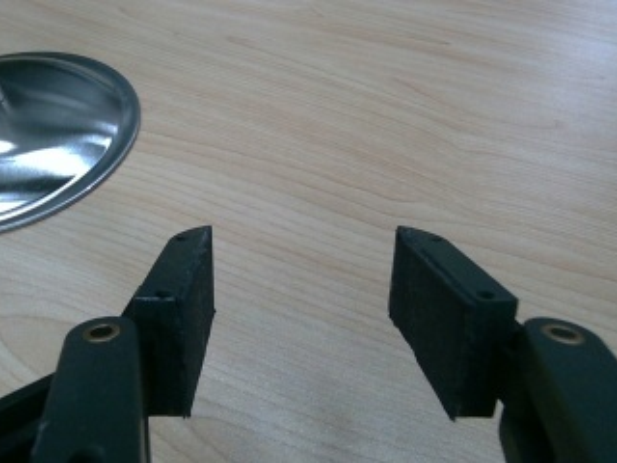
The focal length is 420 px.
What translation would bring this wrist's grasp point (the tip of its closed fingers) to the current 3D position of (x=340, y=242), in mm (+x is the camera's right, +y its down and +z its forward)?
(16, -4, 77)

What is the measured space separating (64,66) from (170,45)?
69 mm

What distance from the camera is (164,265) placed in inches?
3.15

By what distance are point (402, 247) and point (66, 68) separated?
0.239m

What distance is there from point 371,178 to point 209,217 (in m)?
0.083

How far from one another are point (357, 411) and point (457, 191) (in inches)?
4.70

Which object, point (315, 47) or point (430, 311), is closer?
point (430, 311)

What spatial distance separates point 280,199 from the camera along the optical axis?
20.1 centimetres

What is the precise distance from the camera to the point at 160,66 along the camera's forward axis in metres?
0.256

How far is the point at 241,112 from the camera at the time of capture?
0.773 feet

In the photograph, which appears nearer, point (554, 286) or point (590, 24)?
point (554, 286)

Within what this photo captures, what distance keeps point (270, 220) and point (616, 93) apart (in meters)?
0.233

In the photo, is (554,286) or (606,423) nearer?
(606,423)

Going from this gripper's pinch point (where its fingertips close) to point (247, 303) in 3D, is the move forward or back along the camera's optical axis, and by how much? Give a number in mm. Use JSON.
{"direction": "forward", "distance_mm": 55}

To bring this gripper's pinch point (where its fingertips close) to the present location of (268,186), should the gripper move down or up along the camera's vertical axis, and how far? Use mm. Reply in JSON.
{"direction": "up", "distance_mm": 31}

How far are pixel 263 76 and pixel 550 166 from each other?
16.8 centimetres

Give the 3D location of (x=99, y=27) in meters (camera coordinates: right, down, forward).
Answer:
(-0.146, -0.142, 0.277)

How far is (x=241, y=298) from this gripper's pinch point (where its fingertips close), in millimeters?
64

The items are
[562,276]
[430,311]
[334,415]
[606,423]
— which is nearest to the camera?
[606,423]

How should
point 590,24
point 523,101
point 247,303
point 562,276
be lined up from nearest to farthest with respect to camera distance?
point 247,303
point 562,276
point 523,101
point 590,24

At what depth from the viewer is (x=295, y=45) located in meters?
0.280

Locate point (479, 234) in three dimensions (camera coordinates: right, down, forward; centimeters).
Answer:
(7.7, 0.1, 19.9)

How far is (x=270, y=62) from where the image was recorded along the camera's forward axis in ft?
0.873

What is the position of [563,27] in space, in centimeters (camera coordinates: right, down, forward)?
(18.1, -14.6, 31.8)

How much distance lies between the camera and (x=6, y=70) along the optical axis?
8.91 inches

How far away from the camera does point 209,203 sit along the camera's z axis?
0.195 metres

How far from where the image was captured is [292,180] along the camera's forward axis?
20.9cm
